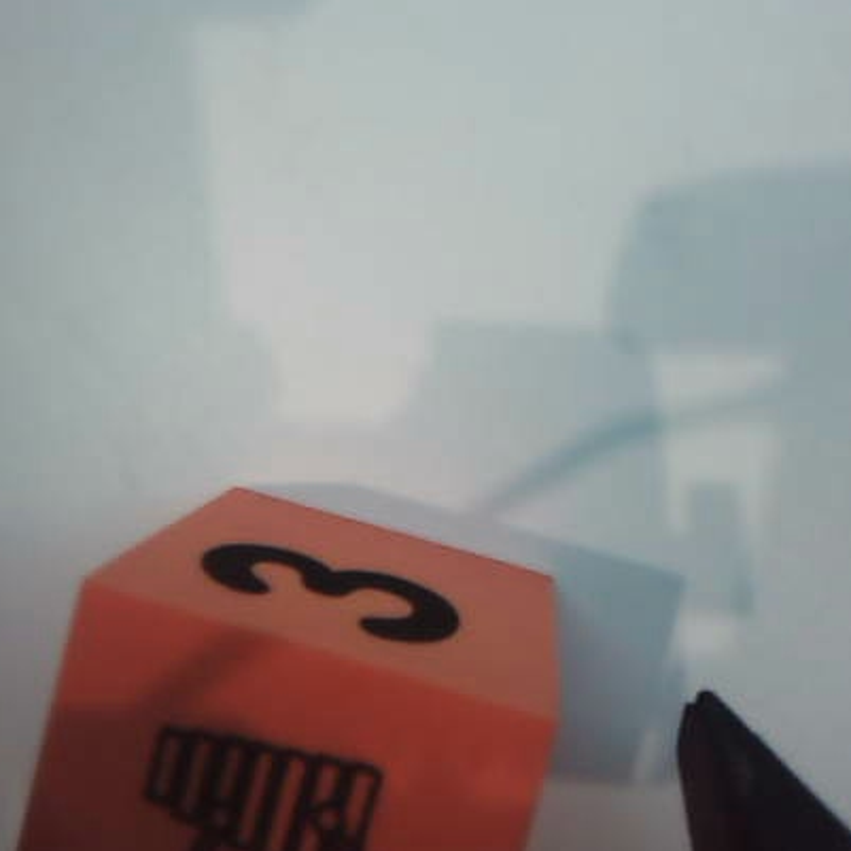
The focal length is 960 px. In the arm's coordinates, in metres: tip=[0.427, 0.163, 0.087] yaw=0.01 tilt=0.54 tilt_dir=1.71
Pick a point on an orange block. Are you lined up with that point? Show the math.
Orange block: pixel (304, 697)
Spot straight below the gripper: (329, 727)
Offset right in the image ≈ -0.003 m
Offset up in the image ≈ 0.003 m
Image right, in the arm's axes = (cos(yaw), sin(yaw)) = (cos(0.01), sin(0.01)) = (1.000, 0.010)
Image up, in the arm's axes = (-sin(yaw), cos(yaw)) = (-0.010, 1.000)
Move = offset right * image right + offset up * image up = -0.003 * (1.000, 0.010) + 0.003 * (-0.010, 1.000) = (-0.003, 0.003) m
New position = tip + move = (0.427, 0.163) + (-0.003, 0.003) = (0.424, 0.166) m
Distance to move = sqrt((-0.003)^2 + 0.003^2) = 0.004 m
Lined up (within 0.02 m)? 0.004 < 0.02, so yes
